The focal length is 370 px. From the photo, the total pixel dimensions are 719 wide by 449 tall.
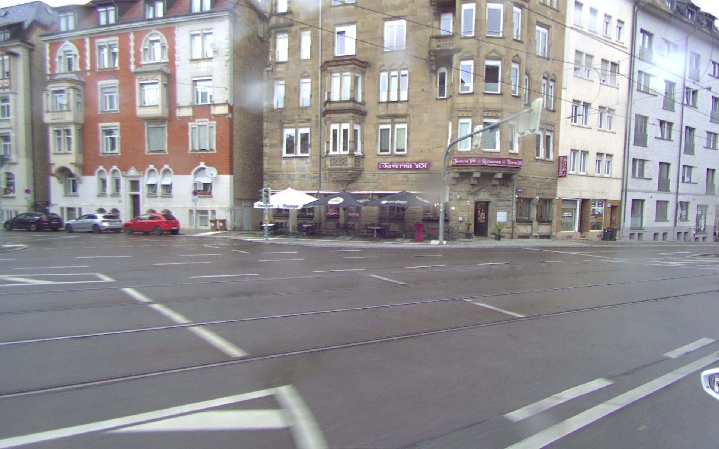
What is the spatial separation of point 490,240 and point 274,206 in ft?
52.4

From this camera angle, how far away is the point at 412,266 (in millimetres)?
10962

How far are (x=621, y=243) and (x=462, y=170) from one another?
13.6 metres

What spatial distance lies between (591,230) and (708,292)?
23872 millimetres

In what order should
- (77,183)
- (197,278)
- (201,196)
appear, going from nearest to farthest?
1. (197,278)
2. (201,196)
3. (77,183)

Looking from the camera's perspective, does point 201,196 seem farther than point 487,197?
Yes

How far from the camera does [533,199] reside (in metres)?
26.4

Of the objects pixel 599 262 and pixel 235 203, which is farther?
pixel 235 203

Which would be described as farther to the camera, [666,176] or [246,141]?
[666,176]

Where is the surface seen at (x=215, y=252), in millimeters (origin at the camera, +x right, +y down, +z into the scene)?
(-5221, 877, 13083)

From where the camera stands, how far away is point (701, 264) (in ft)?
47.2

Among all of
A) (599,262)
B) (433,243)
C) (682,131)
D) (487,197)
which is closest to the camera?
(599,262)

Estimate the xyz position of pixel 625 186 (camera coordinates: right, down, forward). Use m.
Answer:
(22.64, -3.41, 31.64)

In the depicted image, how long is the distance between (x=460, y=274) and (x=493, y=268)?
166 cm

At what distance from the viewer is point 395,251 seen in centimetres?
1557

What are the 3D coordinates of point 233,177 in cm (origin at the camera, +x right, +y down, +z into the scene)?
(-1040, -386, 2971)

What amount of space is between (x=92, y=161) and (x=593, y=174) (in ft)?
139

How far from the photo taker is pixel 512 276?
9.60m

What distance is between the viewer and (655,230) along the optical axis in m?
34.5

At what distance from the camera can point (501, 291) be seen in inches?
306

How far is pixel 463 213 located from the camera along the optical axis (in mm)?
24536

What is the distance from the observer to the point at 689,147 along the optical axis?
3665cm

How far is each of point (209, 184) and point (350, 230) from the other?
42.3 ft
